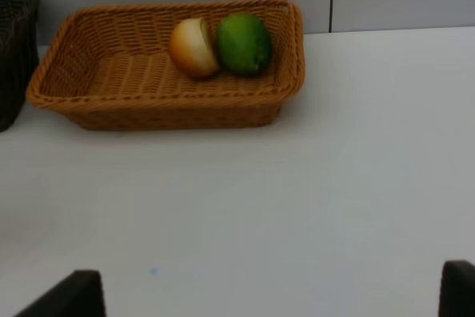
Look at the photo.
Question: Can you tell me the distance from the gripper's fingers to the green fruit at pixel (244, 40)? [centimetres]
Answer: 43.6

